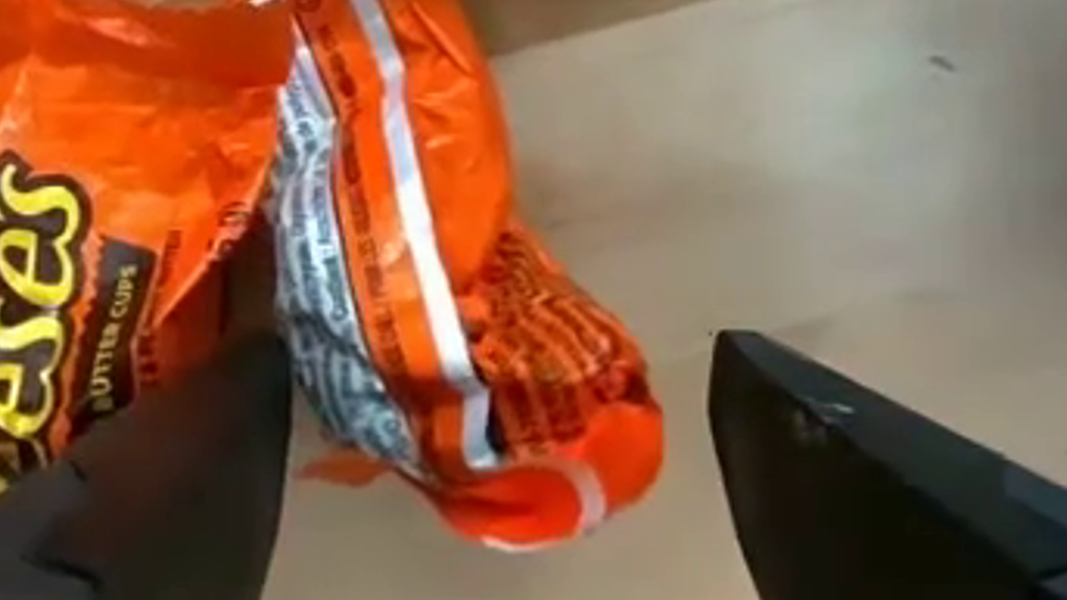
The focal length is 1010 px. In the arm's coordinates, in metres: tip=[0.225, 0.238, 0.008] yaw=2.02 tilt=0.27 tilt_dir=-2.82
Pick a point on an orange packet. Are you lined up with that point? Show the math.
Orange packet: pixel (415, 247)
Going straight down, the gripper lands at: (513, 382)
Gap right in the picture ≈ -0.011 m
Gap up in the picture ≈ 0.016 m
Picture right, in the arm's axes = (cos(yaw), sin(yaw)) = (cos(2.02), sin(2.02)) = (-0.434, 0.901)
Picture up, in the arm's axes = (-sin(yaw), cos(yaw)) = (-0.901, -0.434)
Move = gap right * picture right + gap up * picture up = -0.011 * (-0.434, 0.901) + 0.016 * (-0.901, -0.434) = (-0.010, -0.017) m
Target = tip + move = (0.225, 0.238) + (-0.010, -0.017) = (0.215, 0.221) m
Distance to move = sqrt((-0.010)^2 + (-0.017)^2) = 0.01972 m
Lined up (within 0.02 m)? 0.01972 < 0.02, so yes
